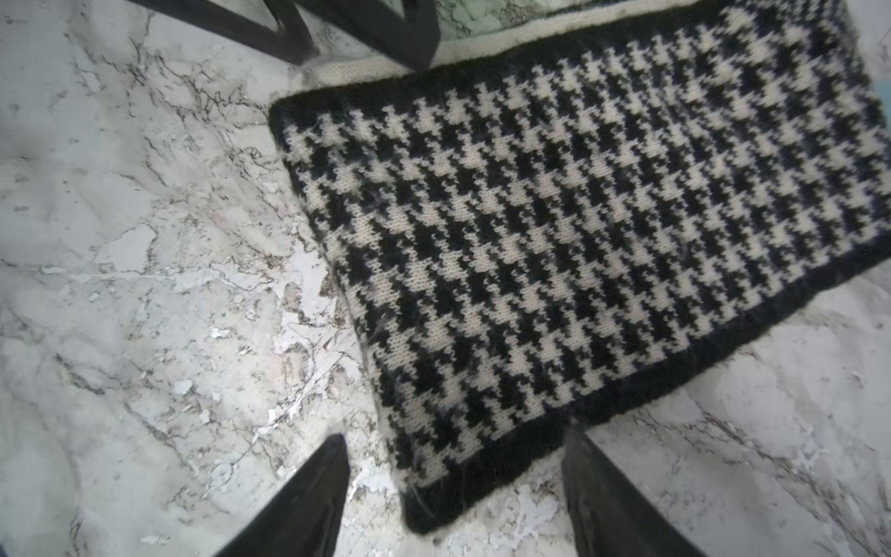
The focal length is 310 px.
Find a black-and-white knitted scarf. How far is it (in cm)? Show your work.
Pixel: (577, 205)
Opposite edges: (549, 38), (669, 389)
Span in the image = sqrt((669 - 549)^2 + (389 - 38)^2) = 371 px
True span ≈ 19.0 cm
Distance from the camera = focal length * true span / span in the image = 310 * 19.0 / 371 = 15.9 cm
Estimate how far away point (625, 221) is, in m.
0.17
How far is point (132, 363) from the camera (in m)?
0.15
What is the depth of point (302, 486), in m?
0.07
